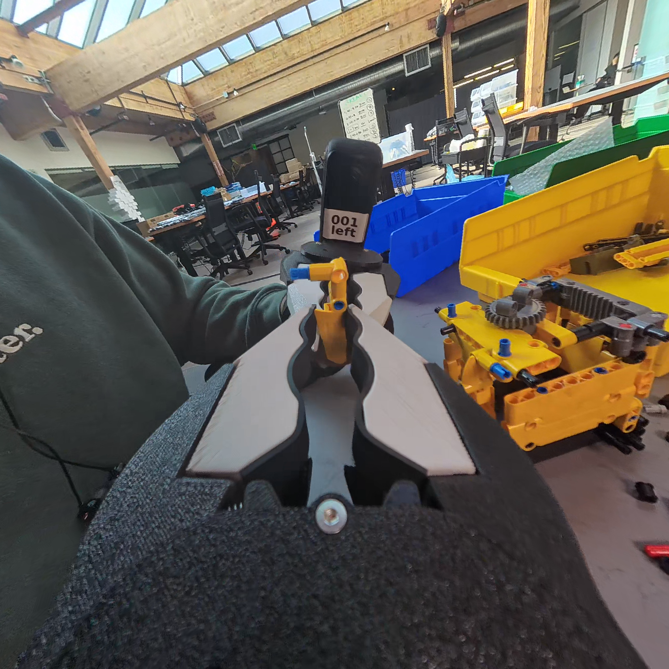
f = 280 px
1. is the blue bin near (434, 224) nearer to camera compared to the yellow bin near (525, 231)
No.
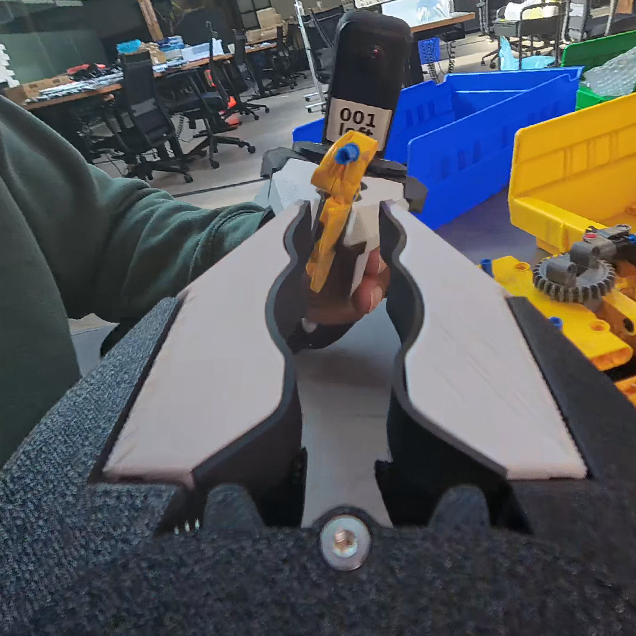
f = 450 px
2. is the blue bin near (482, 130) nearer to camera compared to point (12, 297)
No.
